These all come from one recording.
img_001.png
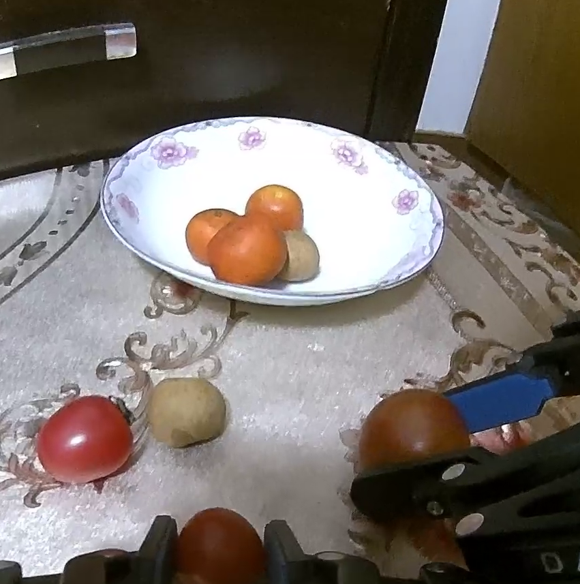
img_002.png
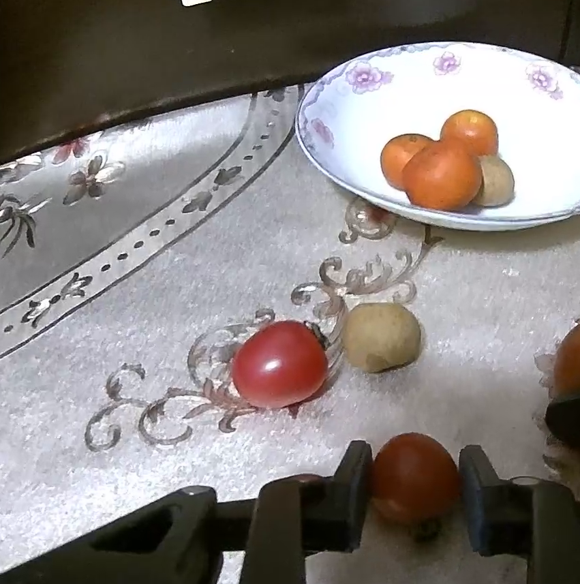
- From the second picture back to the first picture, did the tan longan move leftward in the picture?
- Yes.
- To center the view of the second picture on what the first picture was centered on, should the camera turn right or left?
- Right.
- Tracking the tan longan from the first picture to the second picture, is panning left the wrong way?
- Yes.
